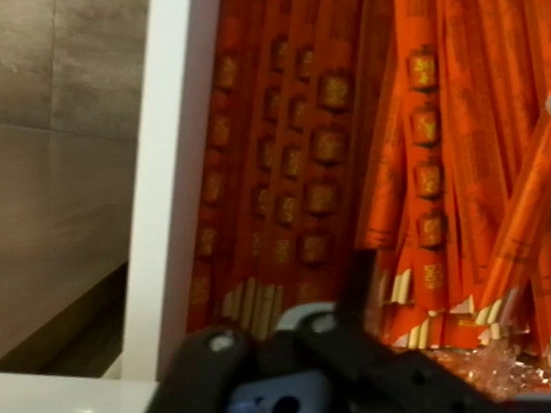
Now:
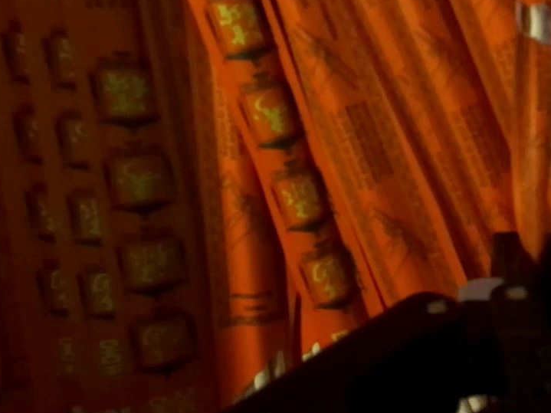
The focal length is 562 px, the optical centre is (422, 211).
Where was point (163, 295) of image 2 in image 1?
[324, 219]
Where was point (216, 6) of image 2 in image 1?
[415, 59]
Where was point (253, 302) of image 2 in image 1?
[380, 235]
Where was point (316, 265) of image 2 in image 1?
[428, 222]
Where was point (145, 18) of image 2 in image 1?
[361, 50]
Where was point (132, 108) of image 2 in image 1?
[337, 102]
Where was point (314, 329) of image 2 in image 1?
[411, 260]
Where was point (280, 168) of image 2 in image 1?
[424, 159]
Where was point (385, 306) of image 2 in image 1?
[460, 255]
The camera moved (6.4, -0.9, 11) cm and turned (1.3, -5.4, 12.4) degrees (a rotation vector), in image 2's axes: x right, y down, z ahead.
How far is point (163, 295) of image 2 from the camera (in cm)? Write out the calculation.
Match in image 1: (324, 219)
Lens distortion: small
Without the rotation = (324, 219) rotated by (-1.3, 5.4, -12.4) degrees = (383, 246)
Parallax in x = 383 - 163 = 220 px
Pixels from centre = 383 - 422 = -39 px
Depth = (focal length * move right - pixels from centre * move ahead) / parallax = (562 * 6.4 - (-39) * 11) / 220 = (3596.8 - (-429)) / 220 = 4025.8 / 220 = 18.3 cm
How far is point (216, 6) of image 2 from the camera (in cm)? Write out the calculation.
Match in image 1: (415, 59)
Lens distortion: small
Without the rotation = (415, 59) rotated by (-1.3, 5.4, -12.4) degrees = (437, 72)
Parallax in x = 437 - 216 = 221 px
Pixels from centre = 437 - 422 = 15 px
Depth = (focal length * move right - pixels from centre * move ahead) / parallax = (562 * 6.4 - 15 * 11) / 221 = (3596.8 - 165) / 221 = 3431.8 / 221 = 15.5 cm
